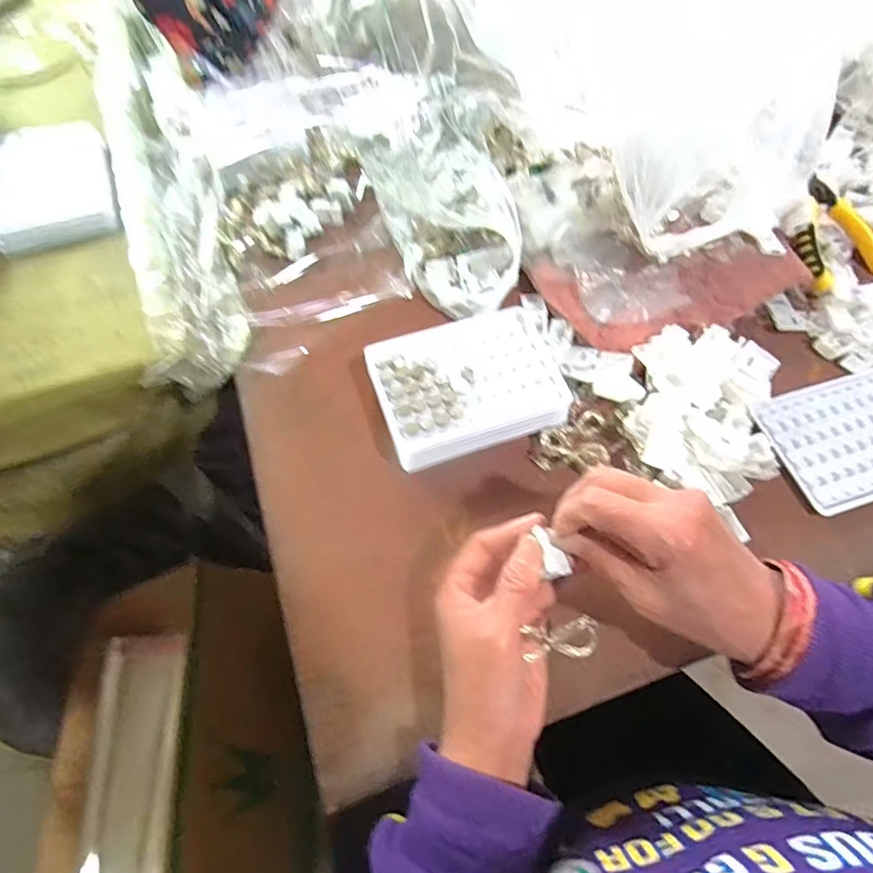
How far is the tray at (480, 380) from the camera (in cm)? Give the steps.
Edges: (381, 413), (554, 358)
Actual size ≈ 13.8 cm
Size in pixels = sqrt((554 - 381)^2 + (413 - 358)^2) = 182 px
Focal length ≈ 530 px
Depth = focal length * actual size / size in pixels = 530 * 13.8 / 182 = 40.2 cm
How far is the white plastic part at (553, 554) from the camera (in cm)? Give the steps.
Edges: (536, 525), (553, 581)
Actual size ≈ 3.2 cm
Size in pixels = sqrt((553 - 536)^2 + (581 - 525)^2) = 59 px
Depth = focal length * actual size / size in pixels = 530 * 3.2 / 59 = 28.7 cm
